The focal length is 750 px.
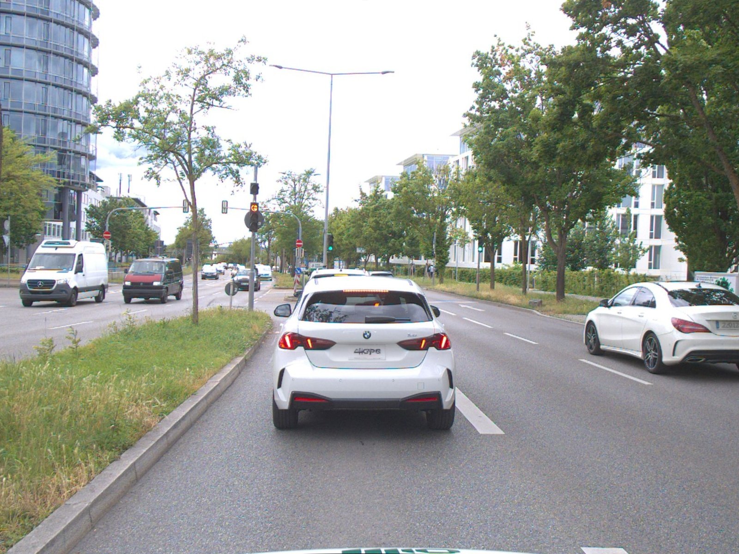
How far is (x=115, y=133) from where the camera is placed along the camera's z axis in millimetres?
16451

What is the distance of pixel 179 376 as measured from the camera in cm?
905

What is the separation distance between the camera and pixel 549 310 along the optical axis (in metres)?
28.6

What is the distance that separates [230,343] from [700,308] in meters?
7.57

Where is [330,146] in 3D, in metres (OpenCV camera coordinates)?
(-2.04, -6.56, 39.15)

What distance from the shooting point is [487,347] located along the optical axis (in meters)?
15.7

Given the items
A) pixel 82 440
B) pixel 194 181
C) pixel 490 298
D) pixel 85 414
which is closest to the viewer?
pixel 82 440

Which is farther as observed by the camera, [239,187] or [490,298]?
[490,298]

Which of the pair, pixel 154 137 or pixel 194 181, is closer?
pixel 154 137

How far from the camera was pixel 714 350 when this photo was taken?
10.7 m

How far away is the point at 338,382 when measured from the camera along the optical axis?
675cm

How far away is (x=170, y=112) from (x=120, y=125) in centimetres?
207

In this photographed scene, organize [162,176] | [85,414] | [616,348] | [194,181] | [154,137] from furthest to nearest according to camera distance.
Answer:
1. [162,176]
2. [194,181]
3. [154,137]
4. [616,348]
5. [85,414]

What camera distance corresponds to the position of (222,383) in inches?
365

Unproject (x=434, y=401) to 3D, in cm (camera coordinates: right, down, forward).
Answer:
(59, 108, 676)

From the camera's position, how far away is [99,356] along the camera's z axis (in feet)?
35.3

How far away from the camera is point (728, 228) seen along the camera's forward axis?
102ft

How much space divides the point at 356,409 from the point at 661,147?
49.8 feet

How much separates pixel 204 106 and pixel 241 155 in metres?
1.68

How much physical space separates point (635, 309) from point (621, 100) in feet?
29.6

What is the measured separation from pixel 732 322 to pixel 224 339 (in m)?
8.24

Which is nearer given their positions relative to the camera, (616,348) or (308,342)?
(308,342)

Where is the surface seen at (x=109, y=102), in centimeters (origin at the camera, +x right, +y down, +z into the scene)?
(-567, -362, 1616)
